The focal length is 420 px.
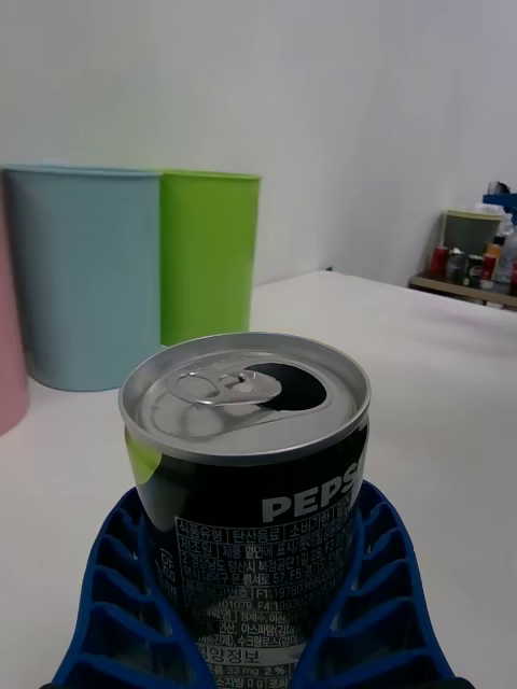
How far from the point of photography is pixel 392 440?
0.41 meters

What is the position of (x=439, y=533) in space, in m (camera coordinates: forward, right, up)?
(0.303, 0.132, -0.135)

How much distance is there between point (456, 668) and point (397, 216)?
1.30 m

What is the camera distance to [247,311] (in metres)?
0.61

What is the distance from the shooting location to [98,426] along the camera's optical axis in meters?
0.40

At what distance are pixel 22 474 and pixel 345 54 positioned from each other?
0.95 m

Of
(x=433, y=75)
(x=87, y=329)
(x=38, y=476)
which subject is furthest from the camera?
(x=433, y=75)

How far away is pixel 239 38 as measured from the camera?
64.7 centimetres

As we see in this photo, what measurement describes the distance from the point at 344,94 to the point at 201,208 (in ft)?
2.00

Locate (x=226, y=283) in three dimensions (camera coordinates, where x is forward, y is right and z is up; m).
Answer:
(0.551, -0.039, 0.082)

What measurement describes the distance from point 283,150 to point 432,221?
1.01 meters

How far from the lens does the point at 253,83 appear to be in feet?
2.29

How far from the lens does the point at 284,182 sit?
845 millimetres

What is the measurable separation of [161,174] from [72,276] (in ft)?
0.46

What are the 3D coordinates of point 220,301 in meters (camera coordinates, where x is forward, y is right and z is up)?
(0.557, -0.048, 0.059)

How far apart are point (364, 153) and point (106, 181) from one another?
0.85 m

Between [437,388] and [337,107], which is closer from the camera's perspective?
[437,388]

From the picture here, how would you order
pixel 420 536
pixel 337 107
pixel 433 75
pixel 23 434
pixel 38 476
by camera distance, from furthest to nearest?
1. pixel 433 75
2. pixel 337 107
3. pixel 23 434
4. pixel 38 476
5. pixel 420 536

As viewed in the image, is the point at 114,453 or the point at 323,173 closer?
the point at 114,453

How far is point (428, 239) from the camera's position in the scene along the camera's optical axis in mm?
1624

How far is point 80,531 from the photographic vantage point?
11.41 inches

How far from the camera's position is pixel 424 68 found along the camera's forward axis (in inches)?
45.09

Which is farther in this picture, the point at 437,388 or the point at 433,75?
the point at 433,75
